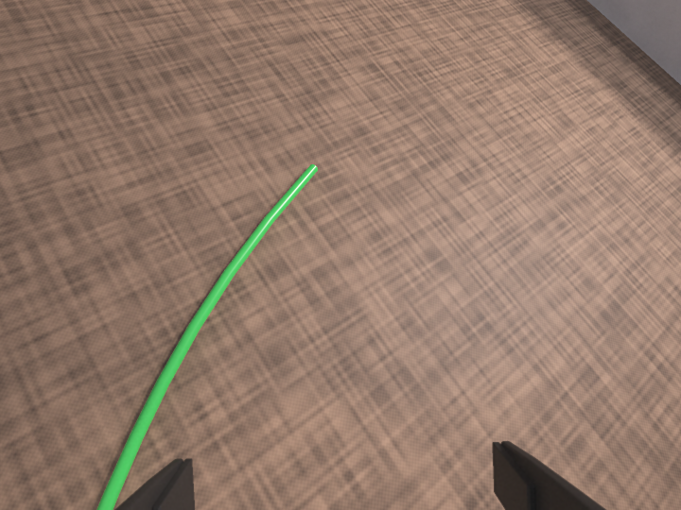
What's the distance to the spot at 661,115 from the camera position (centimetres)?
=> approximately 37.4 centimeters
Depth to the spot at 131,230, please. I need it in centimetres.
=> approximately 20.9 centimeters
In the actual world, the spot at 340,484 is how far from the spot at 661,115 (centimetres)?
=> approximately 42.4 centimeters
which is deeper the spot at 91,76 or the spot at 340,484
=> the spot at 91,76
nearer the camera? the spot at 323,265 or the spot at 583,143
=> the spot at 323,265
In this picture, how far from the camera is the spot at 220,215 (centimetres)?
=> approximately 22.4 centimeters
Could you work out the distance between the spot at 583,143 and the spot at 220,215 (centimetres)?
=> approximately 29.2 centimeters
